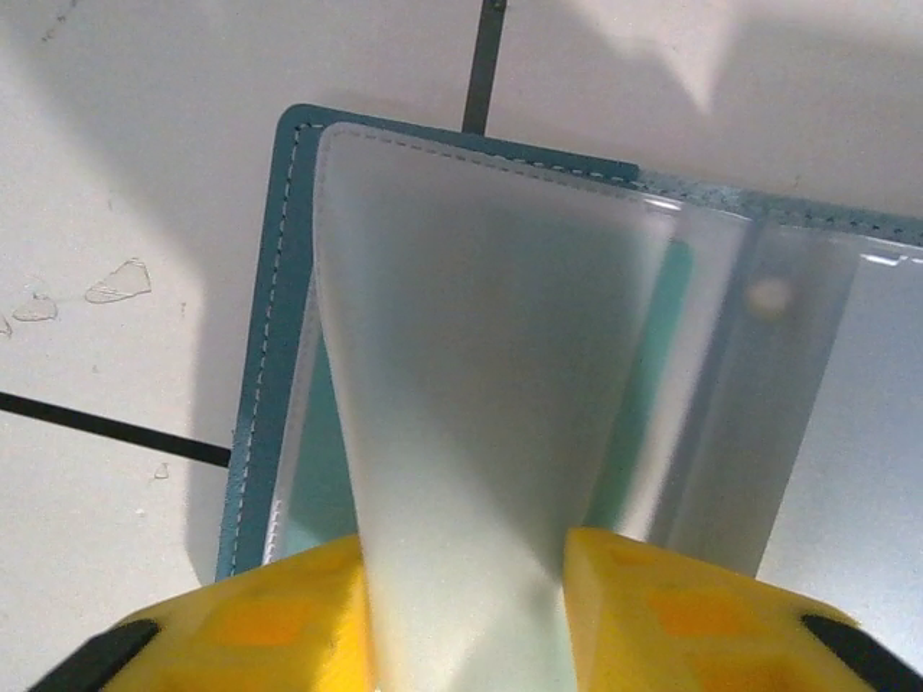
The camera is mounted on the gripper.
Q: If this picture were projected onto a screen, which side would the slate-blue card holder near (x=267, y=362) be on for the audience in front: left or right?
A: left
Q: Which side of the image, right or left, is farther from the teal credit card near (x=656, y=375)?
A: left
